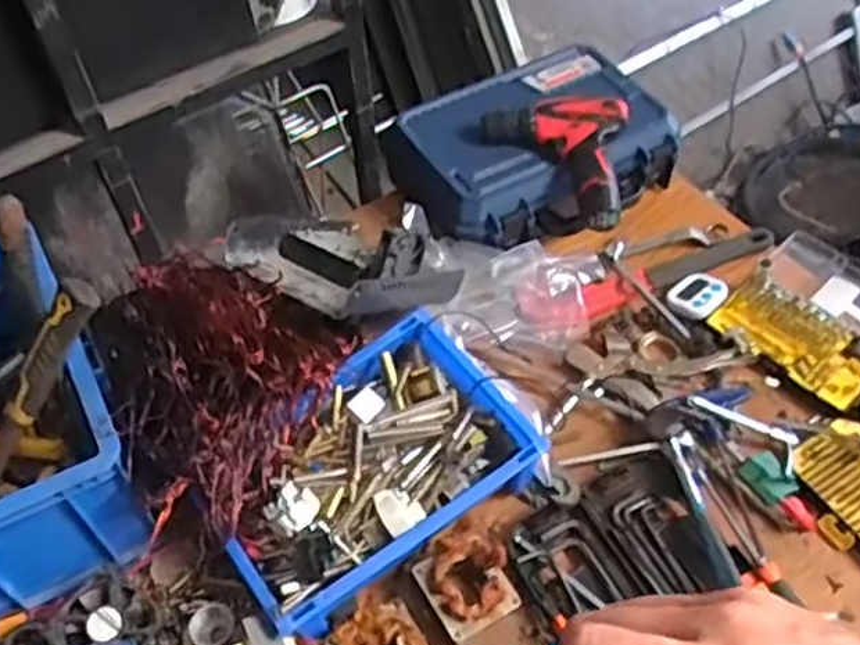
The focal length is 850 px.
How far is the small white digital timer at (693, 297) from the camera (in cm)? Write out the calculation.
Endpoints: (677, 314), (714, 276)
True size ≈ 6.7 cm
Size in pixels = √((714 - 677)² + (314 - 276)²) = 53 px
Depth = focal length · true size / size in pixels = 850 · 6.7 / 53 = 107.5 cm
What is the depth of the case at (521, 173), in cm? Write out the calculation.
Endpoints: (410, 200), (659, 102)
True size ≈ 36.0 cm
Size in pixels = √((659 - 410)² + (200 - 102)²) = 268 px
Depth = focal length · true size / size in pixels = 850 · 36.0 / 268 = 114.2 cm
